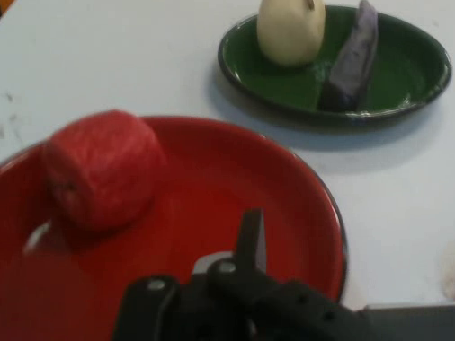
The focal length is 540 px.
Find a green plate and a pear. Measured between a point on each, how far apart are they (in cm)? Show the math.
Green plate: at (413, 69), depth ≈ 55.1 cm
Pear: at (291, 11), depth ≈ 51.0 cm
Difference across the image ≈ 13.4 cm
Depth difference = 55.1 - 51.0 = 4.1 cm
Distance = √(difference across the image² + depth difference²) = √(13.4² + 4.1²) = 14.0 cm
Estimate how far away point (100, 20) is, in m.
0.629
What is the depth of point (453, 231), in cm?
38.5
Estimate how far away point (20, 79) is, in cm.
52.0
